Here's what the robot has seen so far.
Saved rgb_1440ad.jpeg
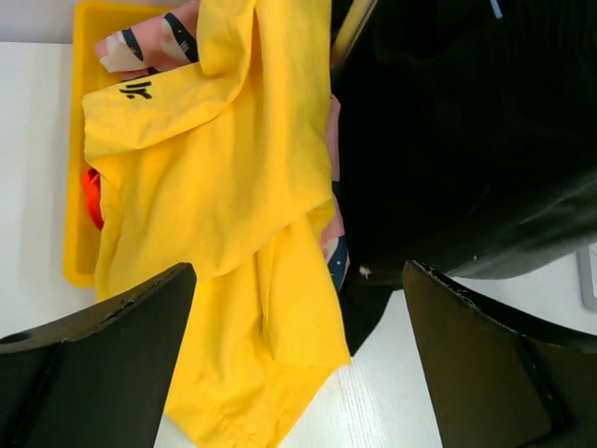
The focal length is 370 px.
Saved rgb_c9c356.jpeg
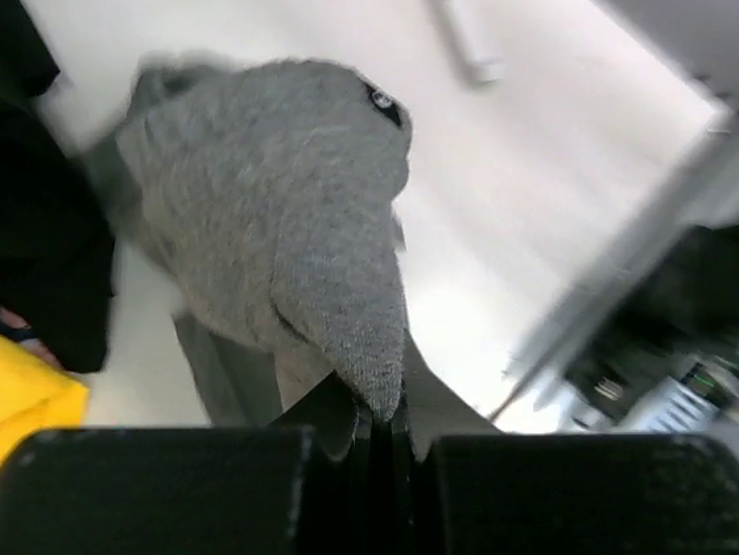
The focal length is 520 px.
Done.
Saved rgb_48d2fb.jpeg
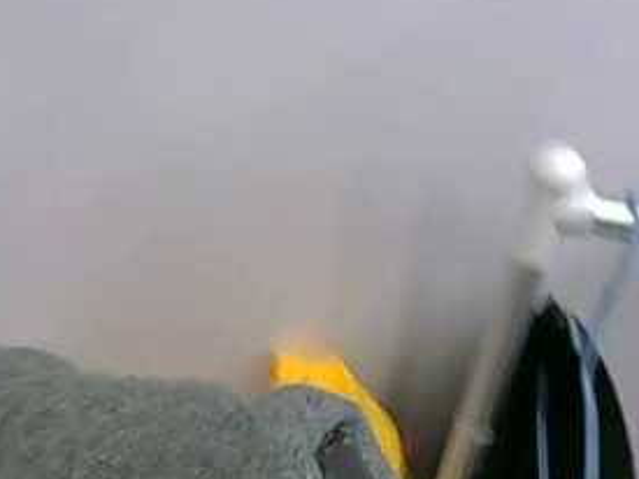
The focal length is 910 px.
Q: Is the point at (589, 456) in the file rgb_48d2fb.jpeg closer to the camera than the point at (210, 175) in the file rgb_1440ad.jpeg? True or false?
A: False.
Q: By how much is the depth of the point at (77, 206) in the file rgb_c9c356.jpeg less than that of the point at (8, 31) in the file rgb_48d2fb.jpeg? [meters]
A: 0.225 m.
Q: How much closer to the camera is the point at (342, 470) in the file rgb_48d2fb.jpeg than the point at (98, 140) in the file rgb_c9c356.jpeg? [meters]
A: 0.330 m.
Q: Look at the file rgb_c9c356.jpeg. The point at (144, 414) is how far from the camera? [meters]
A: 0.392 m.
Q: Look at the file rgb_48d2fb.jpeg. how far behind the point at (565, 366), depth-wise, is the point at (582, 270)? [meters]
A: 0.126 m.
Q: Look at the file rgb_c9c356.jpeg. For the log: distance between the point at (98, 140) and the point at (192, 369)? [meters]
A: 0.213 m.
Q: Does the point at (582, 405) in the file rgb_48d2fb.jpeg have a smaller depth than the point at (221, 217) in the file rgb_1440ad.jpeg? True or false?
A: False.
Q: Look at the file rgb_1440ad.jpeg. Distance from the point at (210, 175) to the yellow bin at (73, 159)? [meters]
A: 0.166 m.
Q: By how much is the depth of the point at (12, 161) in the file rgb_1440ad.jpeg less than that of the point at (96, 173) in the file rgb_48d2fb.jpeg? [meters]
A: 0.240 m.
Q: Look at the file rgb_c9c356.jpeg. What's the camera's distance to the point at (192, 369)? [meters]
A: 0.403 m.
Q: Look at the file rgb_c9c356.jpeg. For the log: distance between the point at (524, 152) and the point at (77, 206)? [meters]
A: 0.382 m.
